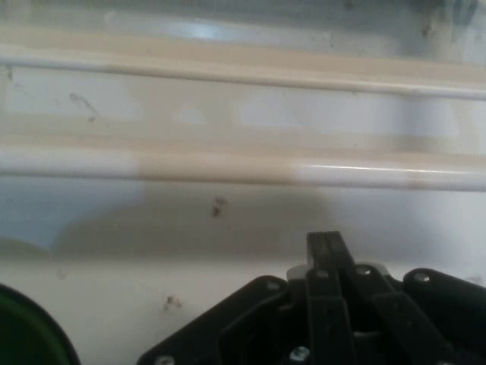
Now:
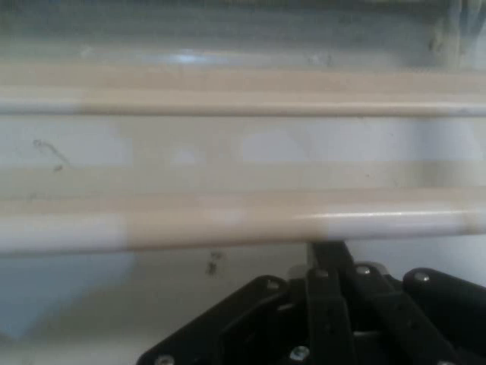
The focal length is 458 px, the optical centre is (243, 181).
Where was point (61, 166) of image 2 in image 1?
[93, 118]
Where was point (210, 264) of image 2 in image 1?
[215, 208]
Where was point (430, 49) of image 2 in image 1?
[424, 36]
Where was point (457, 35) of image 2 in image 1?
[450, 24]
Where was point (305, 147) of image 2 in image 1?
[304, 116]
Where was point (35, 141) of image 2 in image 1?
[71, 95]
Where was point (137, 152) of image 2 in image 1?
[158, 110]
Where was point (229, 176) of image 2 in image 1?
[236, 137]
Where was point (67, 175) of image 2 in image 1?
[98, 125]
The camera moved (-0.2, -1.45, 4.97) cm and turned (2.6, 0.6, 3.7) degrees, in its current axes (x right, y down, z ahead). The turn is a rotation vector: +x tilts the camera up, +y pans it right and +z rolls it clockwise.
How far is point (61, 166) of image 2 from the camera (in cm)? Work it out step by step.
In image 1: (93, 118)
Lens distortion: small
Without the rotation = (93, 118) rotated by (-2.6, -0.6, -3.7) degrees = (85, 149)
Disparity in x = 85 - 61 = 24 px
Pixels from centre = 85 - 243 = -158 px
Depth = (focal length × move right - pixels from centre × move ahead) / disparity = (458 × (-0.2) - (-158) × 4.97) / 24 = (-91.6 - (-785.26)) / 24 = 693.66 / 24 = 28.9 cm
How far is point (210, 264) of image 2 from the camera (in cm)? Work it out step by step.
In image 1: (215, 208)
Lens distortion: small
Without the rotation = (215, 208) rotated by (-2.6, -0.6, -3.7) degrees = (213, 231)
Disparity in y = 231 - 264 = -33 px
Pixels from centre = 231 - 181 = 50 px
Depth = (focal length × move down - pixels from centre × move ahead) / disparity = (458 × (-1.45) - 50 × 4.97) / (-33) = (-664.1 - 248.5) / (-33) = -912.6 / (-33) = 27.7 cm
